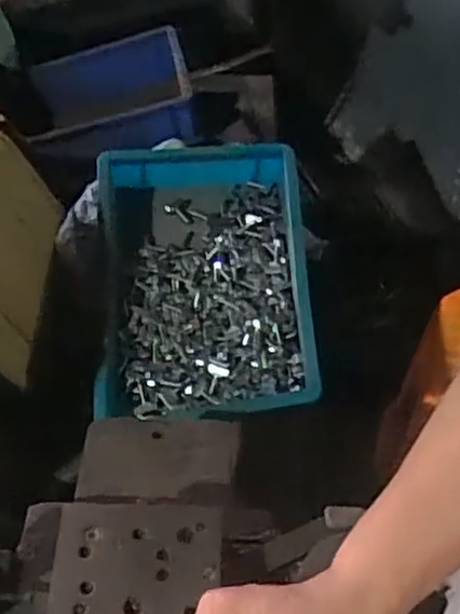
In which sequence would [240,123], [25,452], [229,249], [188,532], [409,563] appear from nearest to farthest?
1. [409,563]
2. [188,532]
3. [25,452]
4. [229,249]
5. [240,123]

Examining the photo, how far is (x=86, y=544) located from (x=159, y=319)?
419 mm

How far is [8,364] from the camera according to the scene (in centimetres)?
70.6

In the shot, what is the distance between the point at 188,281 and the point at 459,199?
932 mm

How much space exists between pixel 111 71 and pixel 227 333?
0.61 metres

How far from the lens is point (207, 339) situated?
2.729 feet

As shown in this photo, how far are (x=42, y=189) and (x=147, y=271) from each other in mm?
159

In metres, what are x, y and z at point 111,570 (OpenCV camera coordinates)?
(-0.078, 0.173, 0.451)

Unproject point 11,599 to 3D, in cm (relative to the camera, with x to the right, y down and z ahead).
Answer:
(-14.8, 19.8, 46.1)

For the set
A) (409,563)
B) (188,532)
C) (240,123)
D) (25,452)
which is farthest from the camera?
(240,123)

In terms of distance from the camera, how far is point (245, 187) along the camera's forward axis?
3.164 ft

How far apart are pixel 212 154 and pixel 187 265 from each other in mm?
158

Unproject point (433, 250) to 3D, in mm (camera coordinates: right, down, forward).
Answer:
(438, -117, 1570)

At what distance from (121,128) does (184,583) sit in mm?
753

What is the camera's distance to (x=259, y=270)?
883 mm

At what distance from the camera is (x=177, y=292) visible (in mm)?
881

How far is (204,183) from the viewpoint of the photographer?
3.137 ft

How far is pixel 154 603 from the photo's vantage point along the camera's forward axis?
438 millimetres

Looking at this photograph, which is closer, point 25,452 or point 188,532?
point 188,532

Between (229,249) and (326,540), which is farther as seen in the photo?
(229,249)

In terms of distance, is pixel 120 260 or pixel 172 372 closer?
pixel 172 372

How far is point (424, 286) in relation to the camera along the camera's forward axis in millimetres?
1560

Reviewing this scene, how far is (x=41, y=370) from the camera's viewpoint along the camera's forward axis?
2.615 ft
